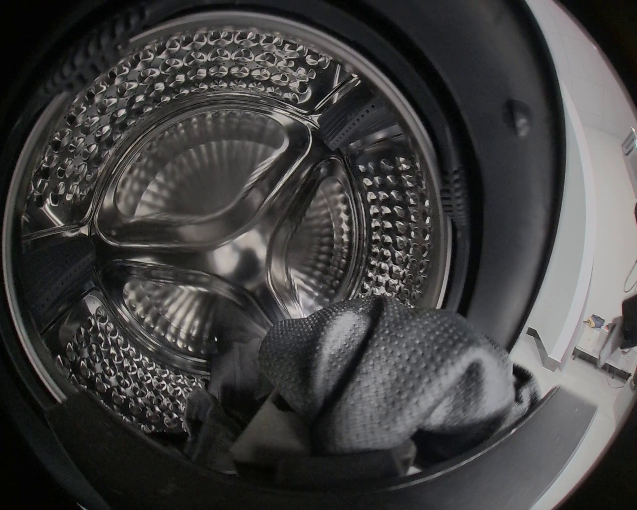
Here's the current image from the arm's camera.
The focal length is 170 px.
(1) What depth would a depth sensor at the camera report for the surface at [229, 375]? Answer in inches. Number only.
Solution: 8.7
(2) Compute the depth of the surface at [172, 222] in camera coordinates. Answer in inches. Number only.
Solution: 7.7
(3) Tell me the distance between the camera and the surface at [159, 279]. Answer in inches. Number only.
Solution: 8.1
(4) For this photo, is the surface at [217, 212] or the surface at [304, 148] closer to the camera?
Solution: surface at [217, 212]
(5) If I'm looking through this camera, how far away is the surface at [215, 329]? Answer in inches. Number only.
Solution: 11.7
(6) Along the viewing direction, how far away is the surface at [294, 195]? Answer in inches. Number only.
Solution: 10.3
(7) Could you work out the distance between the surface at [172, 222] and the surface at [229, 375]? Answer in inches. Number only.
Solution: 9.8
